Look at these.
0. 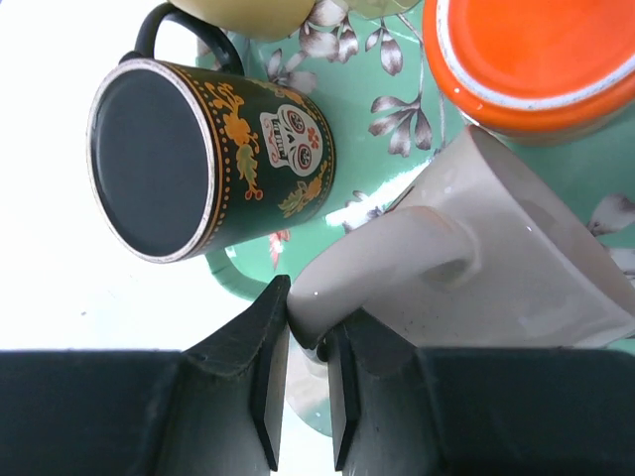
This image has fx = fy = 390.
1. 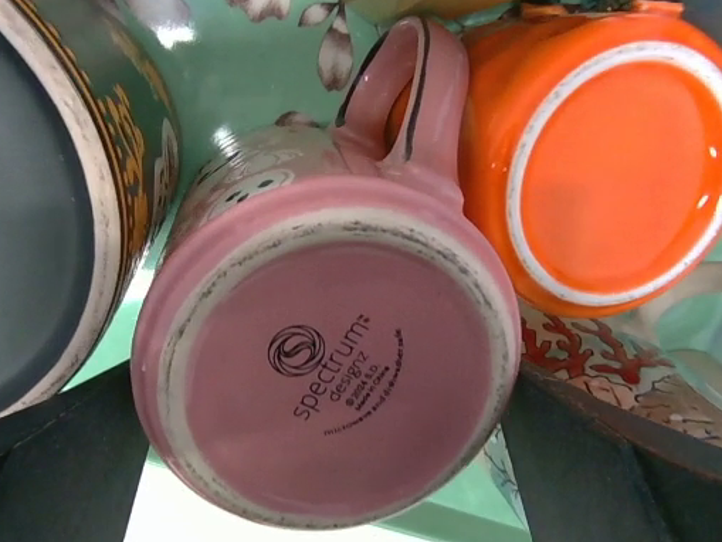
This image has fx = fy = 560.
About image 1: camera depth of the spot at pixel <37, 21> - 0.09 m.
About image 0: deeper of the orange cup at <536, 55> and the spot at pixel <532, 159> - The spot at pixel <532, 159>.
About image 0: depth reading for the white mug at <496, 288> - 0.11 m.
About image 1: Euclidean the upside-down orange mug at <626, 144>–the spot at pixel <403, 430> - 0.09 m.
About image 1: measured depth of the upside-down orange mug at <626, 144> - 0.15 m.
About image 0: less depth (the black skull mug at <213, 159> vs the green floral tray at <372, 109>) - The black skull mug.
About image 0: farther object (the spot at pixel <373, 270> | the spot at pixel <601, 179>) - The spot at pixel <601, 179>.
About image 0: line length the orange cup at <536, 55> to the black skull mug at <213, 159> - 0.13 m.
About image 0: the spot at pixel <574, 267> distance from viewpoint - 0.10 m.
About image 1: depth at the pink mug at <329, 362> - 0.11 m.
